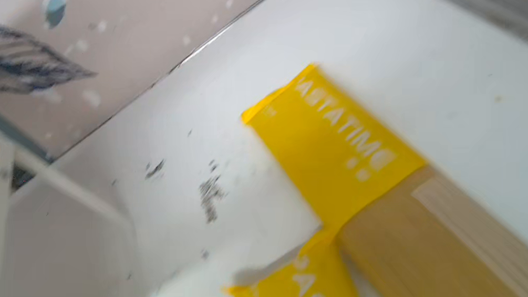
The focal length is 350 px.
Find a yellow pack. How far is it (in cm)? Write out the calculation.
Location: (341, 156)
Edges: (288, 175), (367, 113)
Size in the image = √((367 - 288)² + (175 - 113)²) = 100 px
Real size ≈ 8.0 cm
Depth = focal length · real size / size in the image = 350 · 8.0 / 100 = 28.0 cm
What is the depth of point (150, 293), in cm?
32.9
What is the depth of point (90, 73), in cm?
51.6
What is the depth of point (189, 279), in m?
0.317
